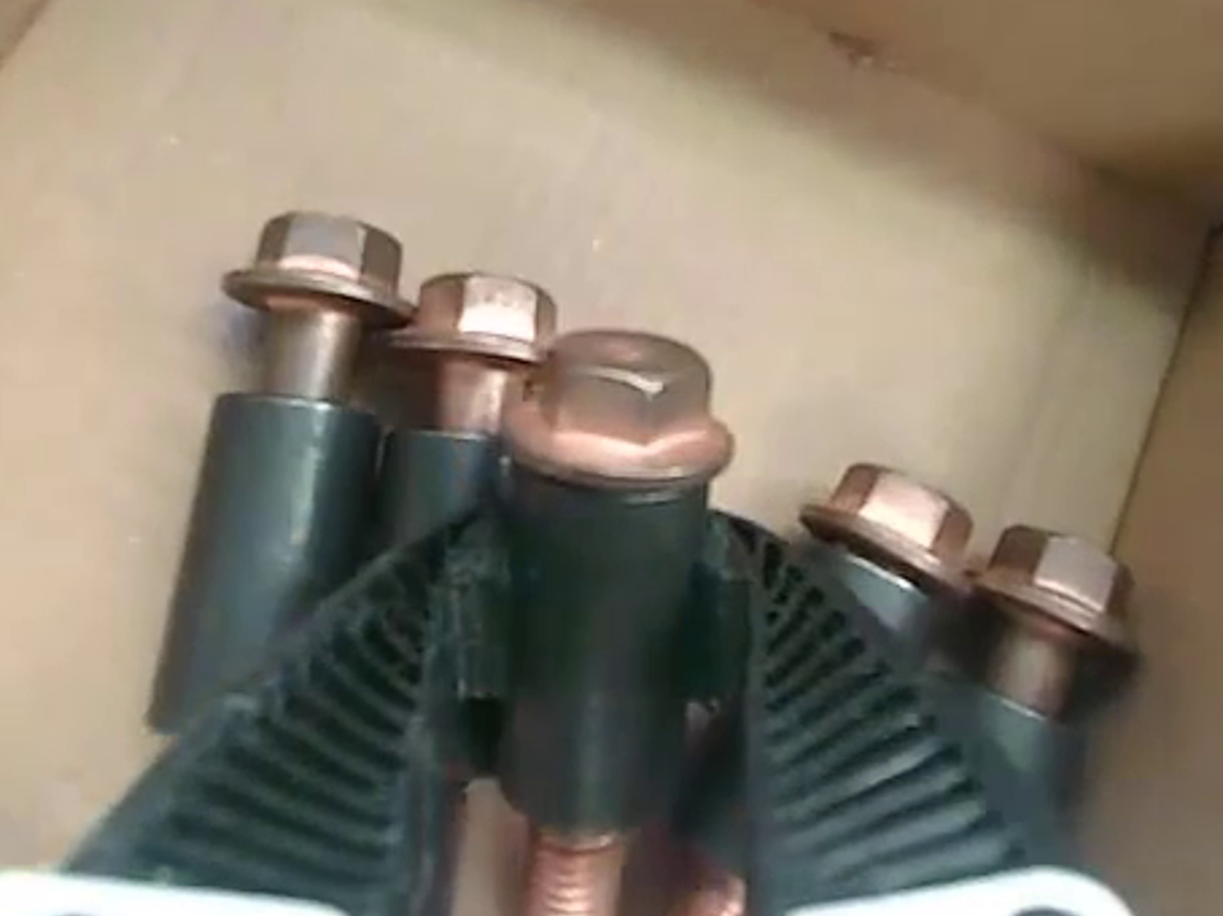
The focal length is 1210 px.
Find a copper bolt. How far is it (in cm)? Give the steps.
Position in the image: (483, 330)
Endpoints: (431, 402), (507, 278)
Apparent size = √((507 − 431)² + (402 − 278)²) = 145 px
Physical size ≈ 1.6 cm
Depth = focal length × physical size ÷ apparent size = 1210 × 1.6 ÷ 145 = 13.4 cm
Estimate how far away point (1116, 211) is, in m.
0.163
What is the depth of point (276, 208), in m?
0.147
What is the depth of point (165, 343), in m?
0.141
